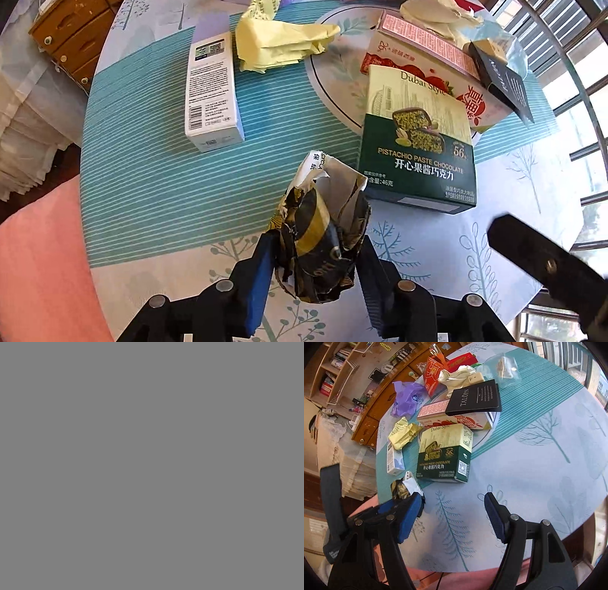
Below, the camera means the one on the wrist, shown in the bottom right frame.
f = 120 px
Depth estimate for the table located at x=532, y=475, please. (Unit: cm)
~12.1 centimeters

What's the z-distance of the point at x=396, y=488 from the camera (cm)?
~17.0 centimeters

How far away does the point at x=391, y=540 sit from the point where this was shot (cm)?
~5.0 centimeters

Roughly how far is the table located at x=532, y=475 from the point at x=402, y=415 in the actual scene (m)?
~0.344 meters

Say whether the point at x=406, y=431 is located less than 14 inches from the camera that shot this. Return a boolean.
True

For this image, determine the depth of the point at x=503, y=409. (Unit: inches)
~6.3 inches

